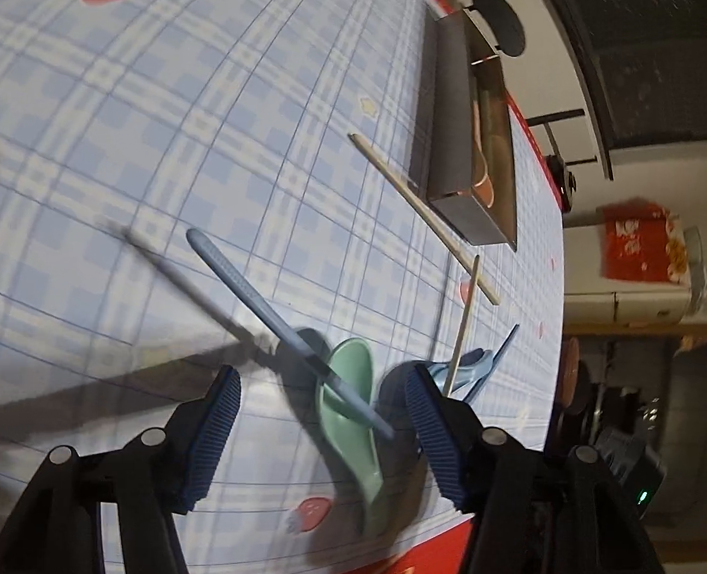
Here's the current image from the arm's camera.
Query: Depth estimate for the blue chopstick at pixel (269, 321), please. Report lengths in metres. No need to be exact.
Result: Roughly 0.11 m.
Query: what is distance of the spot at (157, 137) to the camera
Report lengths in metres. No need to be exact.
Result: Roughly 0.11 m.
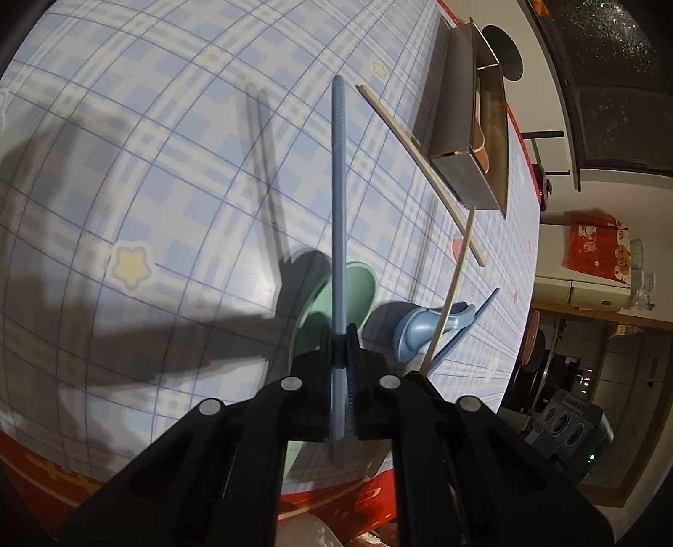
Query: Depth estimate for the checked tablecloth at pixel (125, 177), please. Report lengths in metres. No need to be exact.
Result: Roughly 0.07 m.
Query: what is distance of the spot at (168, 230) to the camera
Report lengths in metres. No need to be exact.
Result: Roughly 0.08 m.
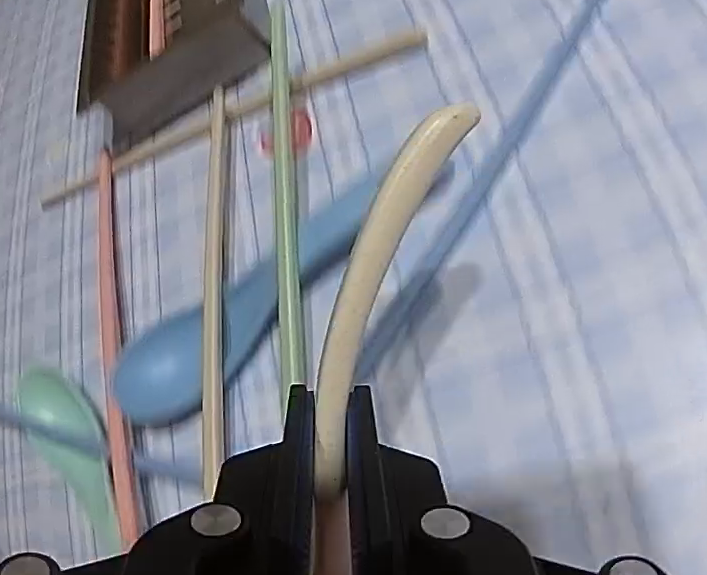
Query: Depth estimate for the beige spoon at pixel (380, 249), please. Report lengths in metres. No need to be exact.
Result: Roughly 0.12 m.
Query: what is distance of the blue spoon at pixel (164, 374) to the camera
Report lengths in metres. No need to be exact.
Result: Roughly 0.21 m.
